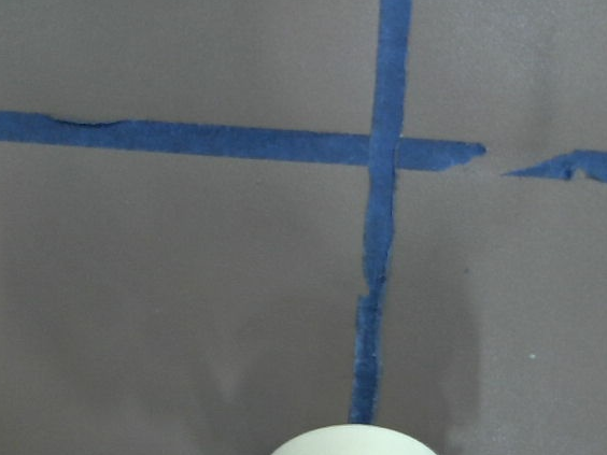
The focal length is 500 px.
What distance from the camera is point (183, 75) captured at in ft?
0.545

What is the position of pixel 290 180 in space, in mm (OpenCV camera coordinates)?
(-4, -16, 165)

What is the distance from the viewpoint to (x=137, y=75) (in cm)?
16.7

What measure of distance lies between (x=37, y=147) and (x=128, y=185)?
0.110 ft

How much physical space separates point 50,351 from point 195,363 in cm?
5.0

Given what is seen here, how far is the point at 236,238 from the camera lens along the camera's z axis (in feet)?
0.548

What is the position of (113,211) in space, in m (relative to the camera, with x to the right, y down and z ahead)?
(-0.063, -0.005, 0.170)

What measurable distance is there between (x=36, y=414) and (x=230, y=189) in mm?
103

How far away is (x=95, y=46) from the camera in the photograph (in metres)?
0.168

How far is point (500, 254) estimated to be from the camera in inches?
6.33

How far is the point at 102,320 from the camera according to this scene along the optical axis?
0.561ft

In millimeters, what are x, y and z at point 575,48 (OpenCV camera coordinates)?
(86, -57, 157)

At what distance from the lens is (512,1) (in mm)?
158

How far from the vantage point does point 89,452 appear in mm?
173

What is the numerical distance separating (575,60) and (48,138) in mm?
173

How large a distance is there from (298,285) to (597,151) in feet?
0.346

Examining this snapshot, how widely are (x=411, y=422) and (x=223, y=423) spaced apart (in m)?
0.063

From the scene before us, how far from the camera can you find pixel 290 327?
6.55 inches
